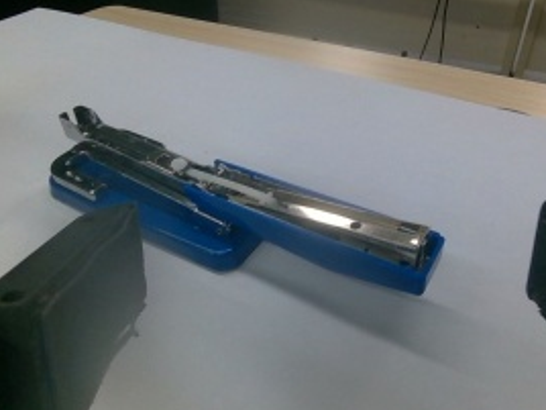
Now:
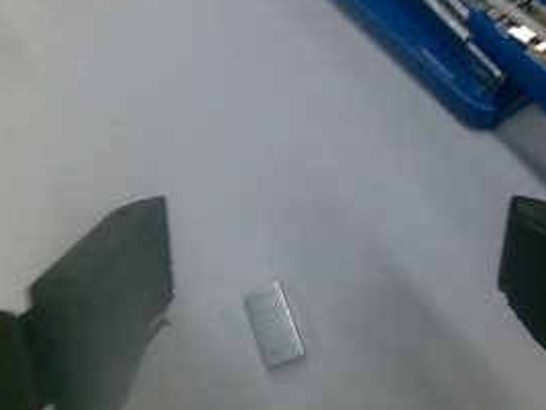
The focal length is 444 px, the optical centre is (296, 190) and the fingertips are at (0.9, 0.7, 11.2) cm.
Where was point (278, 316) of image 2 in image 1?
out of view
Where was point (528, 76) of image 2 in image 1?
[238, 216]
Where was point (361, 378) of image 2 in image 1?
out of view
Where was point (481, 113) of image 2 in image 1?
[224, 257]
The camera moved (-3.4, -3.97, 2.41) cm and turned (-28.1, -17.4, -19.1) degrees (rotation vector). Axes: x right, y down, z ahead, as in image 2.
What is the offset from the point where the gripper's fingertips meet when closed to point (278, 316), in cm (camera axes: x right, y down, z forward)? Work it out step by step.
Same point in image 1: out of view, so can't triangulate
Depth ~ 14.2 cm
Right of the camera = (x - centre x) * depth / focal length = (278 - 296) * 14.2 / 444 = -0.6 cm
Down from the camera = (y - centre y) * depth / focal length = (316 - 190) * 14.2 / 444 = 4.0 cm
Offset = (right, down, depth) - fingertips = (-0.6, 4.0, 14.2) - (0.9, 0.7, 11.2) = (-1.5, 3.3, 3.0) cm
Between the fingers? no
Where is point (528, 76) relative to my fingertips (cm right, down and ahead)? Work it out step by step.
Same point in image 1: (238, 216)
Lens distortion: small
Without the rotation = (238, 216) rotated by (28.1, 17.4, 19.1) degrees = (409, -12)
Disparity in x = 409 - 528 = -119 px
Pixels from centre = 409 - 296 = 113 px
Depth = (focal length * move right - pixels from centre * move ahead) / disparity = (444 * (-3.4) - 113 * 2.41) / (-119) = (-1509.6 - 272.33) / (-119) = -1781.93 / (-119) = 15.0 cm
Right of the camera = (x - centre x) * depth / focal length = (528 - 296) * 15.0 / 444 = 7.8 cm
Down from the camera = (y - centre y) * depth / focal length = (76 - 190) * 15.0 / 444 = -3.9 cm
Offset = (right, down, depth) - fingertips = (7.8, -3.9, 15.0) - (0.9, 0.7, 11.2) = (6.9, -4.6, 3.8) cm
Between the fingers? no
